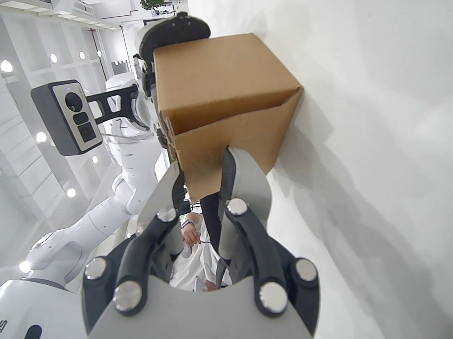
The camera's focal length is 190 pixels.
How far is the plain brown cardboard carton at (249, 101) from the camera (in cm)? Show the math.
Real span ≈ 7.8 cm
Opposite edges: (164, 128), (300, 86)
Span in pixels = sqrt((300 - 164)^2 + (128 - 86)^2) = 142 px
Depth = focal length * real span / span in pixels = 190 * 7.8 / 142 = 10.4 cm
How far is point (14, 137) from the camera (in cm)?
388.6
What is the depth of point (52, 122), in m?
0.185
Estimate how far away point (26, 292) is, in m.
0.349
